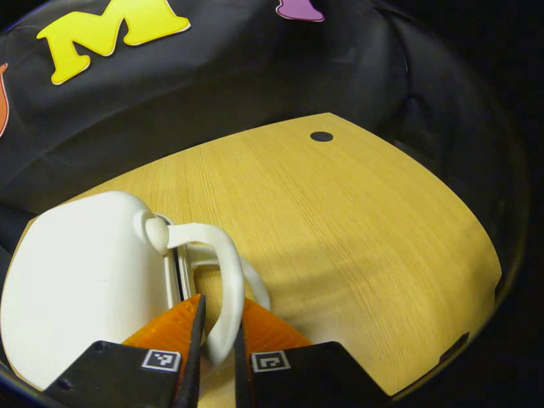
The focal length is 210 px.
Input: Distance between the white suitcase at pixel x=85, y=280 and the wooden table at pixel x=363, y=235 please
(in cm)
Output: Approx. 30.8 cm
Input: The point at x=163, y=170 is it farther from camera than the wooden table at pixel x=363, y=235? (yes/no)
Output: Yes
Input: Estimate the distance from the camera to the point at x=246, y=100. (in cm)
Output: Approx. 42.8 cm
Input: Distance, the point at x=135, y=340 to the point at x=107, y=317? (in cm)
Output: Approx. 3.7 cm
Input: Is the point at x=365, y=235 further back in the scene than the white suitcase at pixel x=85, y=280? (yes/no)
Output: Yes
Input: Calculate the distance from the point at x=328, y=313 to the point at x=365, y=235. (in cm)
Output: Approx. 12.9 cm
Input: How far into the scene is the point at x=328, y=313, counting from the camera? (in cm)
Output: Approx. 19.5 cm
